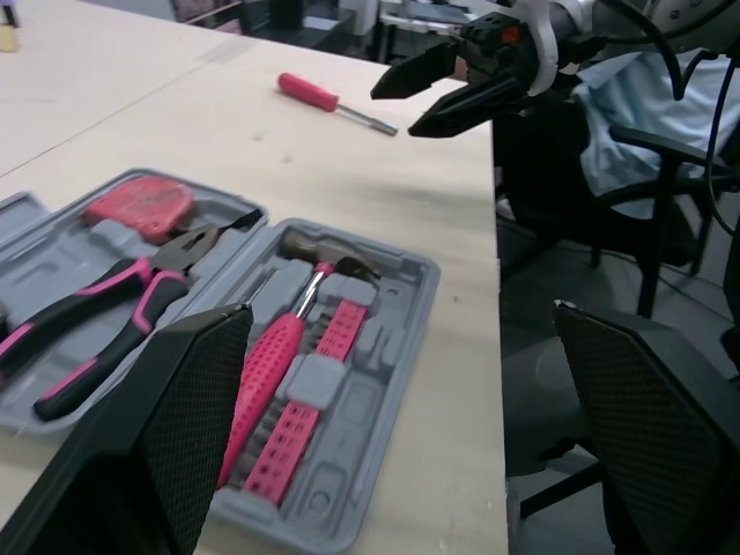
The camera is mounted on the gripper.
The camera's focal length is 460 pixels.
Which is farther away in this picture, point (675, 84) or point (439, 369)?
Point (675, 84)

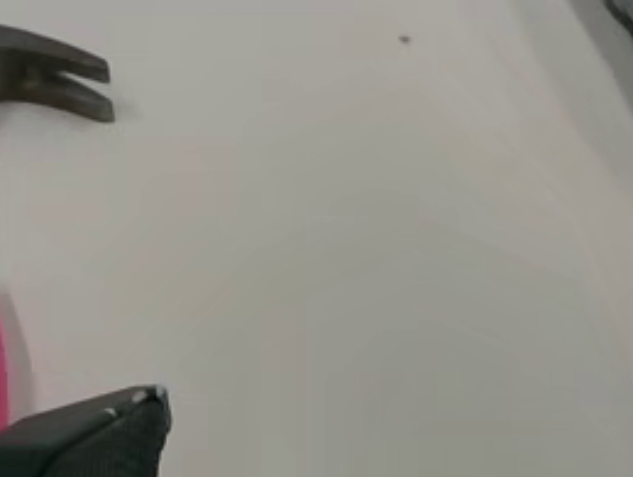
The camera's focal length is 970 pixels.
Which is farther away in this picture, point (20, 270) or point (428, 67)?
Point (428, 67)

